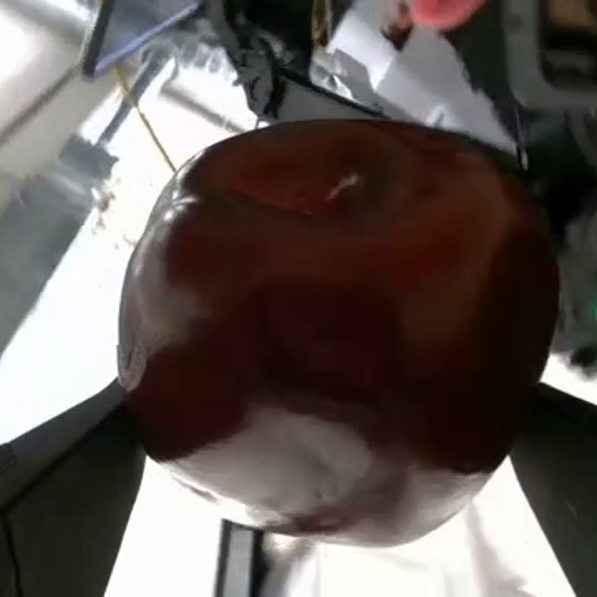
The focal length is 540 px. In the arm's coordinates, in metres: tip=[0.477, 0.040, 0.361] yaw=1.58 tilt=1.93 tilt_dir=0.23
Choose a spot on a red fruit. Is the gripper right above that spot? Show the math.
Red fruit: at (339, 314)
Where the gripper would land: (513, 232)
Offset right in the image ~ -0.021 m
Offset up in the image ~ 0.014 m (measured parallel to the ground, though from here the point appears below the landing spot)
Image right, in the arm's axes = (cos(yaw), sin(yaw)) = (cos(1.58), sin(1.58)) = (-0.009, 1.000)
Image up, in the arm's axes = (-sin(yaw), cos(yaw)) = (-1.000, -0.009)
Move = offset right * image right + offset up * image up = -0.021 * (-0.009, 1.000) + 0.014 * (-1.000, -0.009) = (-0.014, -0.021) m
Target = tip + move = (0.477, 0.040) + (-0.014, -0.021) = (0.463, 0.019) m
Length of the move = sqrt((-0.014)**2 + (-0.021)**2) = 0.025 m
Lined up (within 0.02 m)? 0.025 >= 0.02, so no
